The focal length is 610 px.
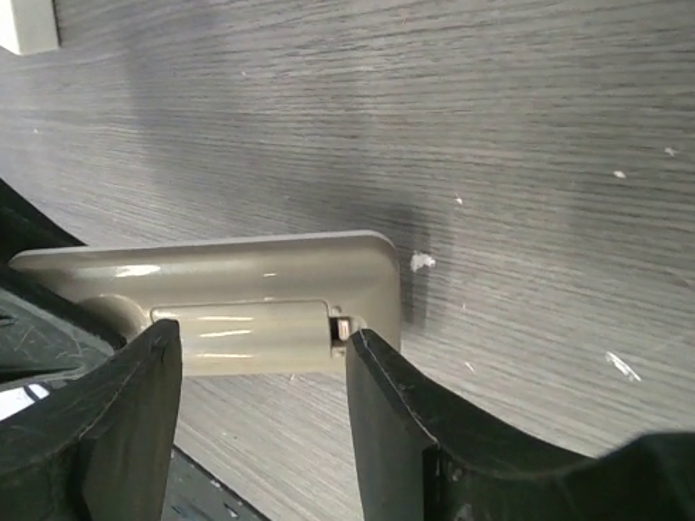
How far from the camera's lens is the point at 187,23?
0.241m

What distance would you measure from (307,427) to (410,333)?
9.6cm

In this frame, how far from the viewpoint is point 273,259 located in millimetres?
182

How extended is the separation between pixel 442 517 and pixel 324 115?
0.162 meters

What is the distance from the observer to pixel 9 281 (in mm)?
172

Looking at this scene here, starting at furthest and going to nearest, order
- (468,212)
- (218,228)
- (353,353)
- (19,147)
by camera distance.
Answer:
1. (19,147)
2. (218,228)
3. (468,212)
4. (353,353)

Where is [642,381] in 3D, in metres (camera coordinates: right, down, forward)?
(0.075, 0.031, 0.165)

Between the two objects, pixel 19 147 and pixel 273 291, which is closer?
pixel 273 291

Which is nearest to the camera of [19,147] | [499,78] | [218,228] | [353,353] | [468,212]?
[353,353]

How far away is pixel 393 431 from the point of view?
91mm

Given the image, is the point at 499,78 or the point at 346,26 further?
the point at 346,26

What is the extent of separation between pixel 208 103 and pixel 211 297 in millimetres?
104

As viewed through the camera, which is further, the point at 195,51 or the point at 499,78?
the point at 195,51

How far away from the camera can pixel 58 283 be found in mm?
181

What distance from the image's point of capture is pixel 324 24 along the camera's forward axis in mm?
194

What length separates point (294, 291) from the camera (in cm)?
18.2

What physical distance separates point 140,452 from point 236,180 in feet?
0.562

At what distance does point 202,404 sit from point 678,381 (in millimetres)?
268

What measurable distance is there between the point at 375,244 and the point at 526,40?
67 millimetres

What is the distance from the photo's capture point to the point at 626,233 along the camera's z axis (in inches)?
6.07

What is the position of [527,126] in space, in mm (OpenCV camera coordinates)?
(45, -34, 161)

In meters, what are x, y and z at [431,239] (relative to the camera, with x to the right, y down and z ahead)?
(0.025, -0.007, 0.195)

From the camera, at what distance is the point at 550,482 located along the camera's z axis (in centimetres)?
4.5
